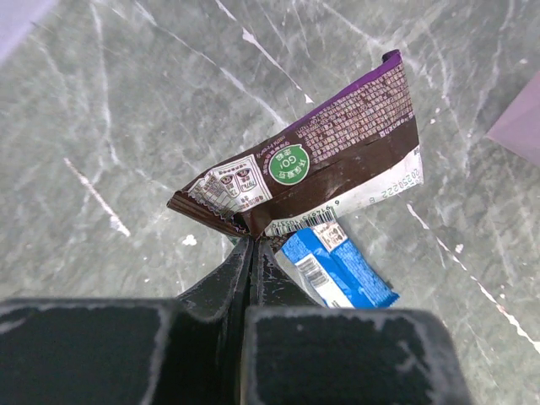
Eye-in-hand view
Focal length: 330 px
How far into the scene is pixel (416, 281), counting from the camera, in inches? A rough figure will do.
12
How far into the scene is pixel (314, 166), counting from the camera, in inches? A rough figure will do.
5
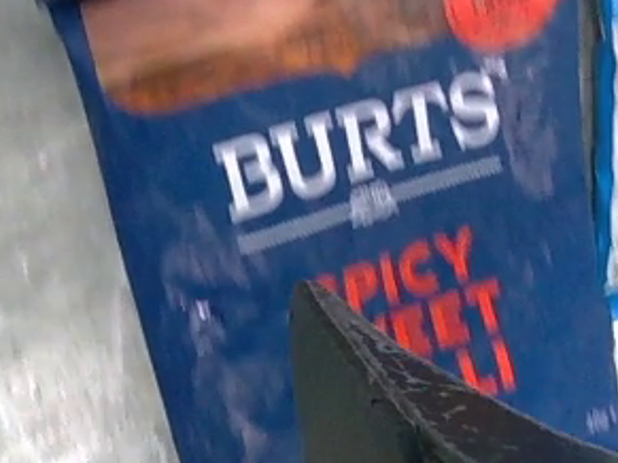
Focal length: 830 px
How far into the scene is pixel (404, 328), counting from the camera, in inches? A rough figure will do.
9
How far into the scene is pixel (559, 300), counting from the camera, in inches? A rough figure will do.
10
